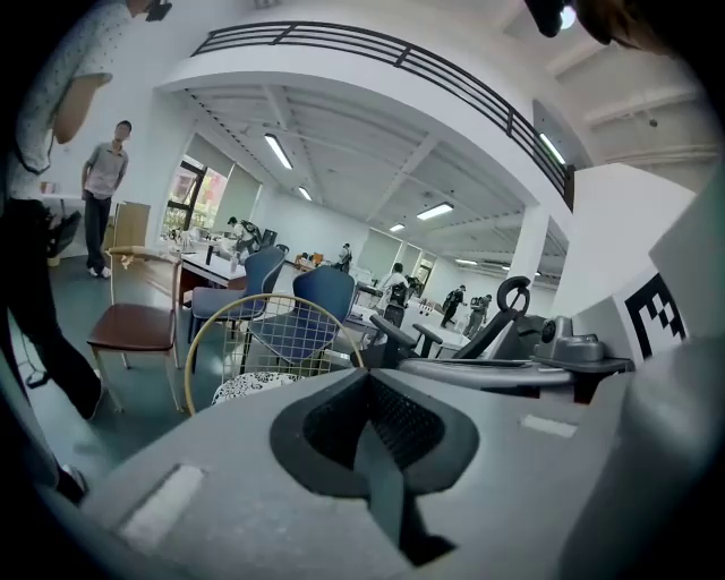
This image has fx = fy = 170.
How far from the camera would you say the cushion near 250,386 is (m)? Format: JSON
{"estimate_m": 0.41}
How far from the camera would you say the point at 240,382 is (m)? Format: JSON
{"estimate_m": 0.39}
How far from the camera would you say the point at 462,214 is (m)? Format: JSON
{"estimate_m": 2.94}
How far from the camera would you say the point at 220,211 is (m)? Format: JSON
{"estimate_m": 3.45}
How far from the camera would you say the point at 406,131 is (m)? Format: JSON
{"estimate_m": 1.53}
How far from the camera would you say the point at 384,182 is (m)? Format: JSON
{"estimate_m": 3.07}
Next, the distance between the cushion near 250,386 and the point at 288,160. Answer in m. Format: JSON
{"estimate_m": 3.62}
